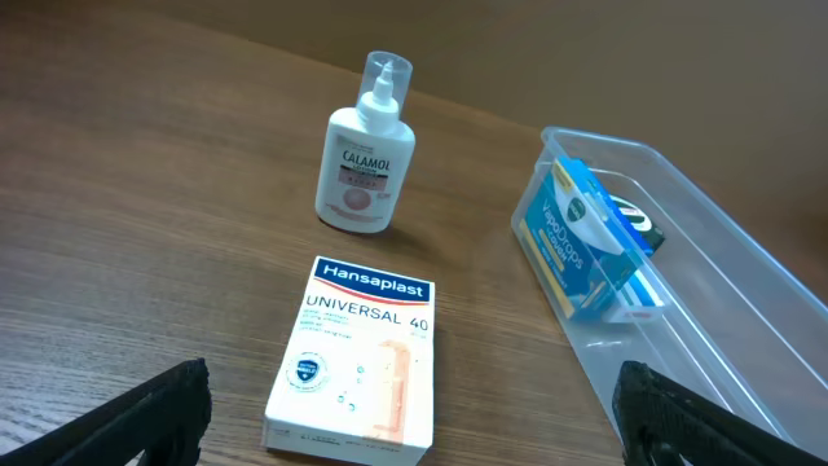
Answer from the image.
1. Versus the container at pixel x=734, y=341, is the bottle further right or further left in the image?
left
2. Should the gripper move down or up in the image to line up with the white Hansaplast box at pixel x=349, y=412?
down
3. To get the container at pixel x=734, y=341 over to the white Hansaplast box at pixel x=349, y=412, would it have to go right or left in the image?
left
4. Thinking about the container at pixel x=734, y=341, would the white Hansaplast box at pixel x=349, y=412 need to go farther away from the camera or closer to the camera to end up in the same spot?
farther
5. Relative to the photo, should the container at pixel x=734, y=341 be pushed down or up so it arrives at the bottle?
up
